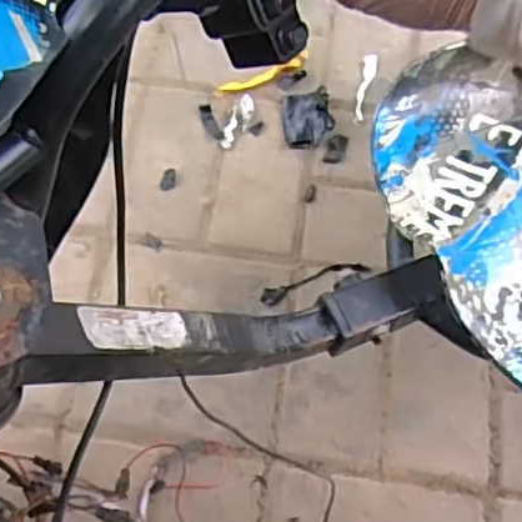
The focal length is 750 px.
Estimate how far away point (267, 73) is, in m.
0.846
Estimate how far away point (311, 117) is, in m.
0.810
